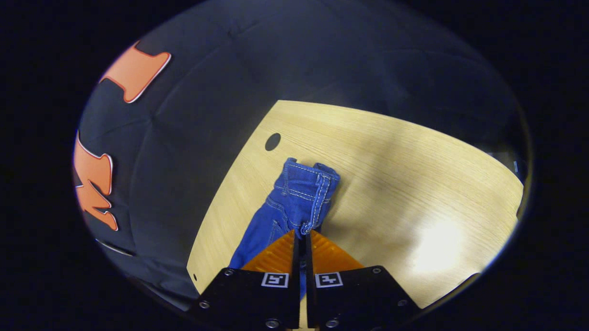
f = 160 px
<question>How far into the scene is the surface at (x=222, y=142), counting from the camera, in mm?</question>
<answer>It's roughly 453 mm from the lens.</answer>
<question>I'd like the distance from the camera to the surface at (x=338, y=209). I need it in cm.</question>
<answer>20.7 cm from the camera.</answer>
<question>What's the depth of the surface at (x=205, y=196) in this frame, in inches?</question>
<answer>It's about 19.1 in away.</answer>
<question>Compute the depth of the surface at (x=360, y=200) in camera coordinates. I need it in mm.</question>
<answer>That's 193 mm.</answer>
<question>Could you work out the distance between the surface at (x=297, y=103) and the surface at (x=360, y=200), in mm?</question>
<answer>It comes to 356 mm.</answer>
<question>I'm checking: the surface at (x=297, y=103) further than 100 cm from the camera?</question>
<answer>no</answer>
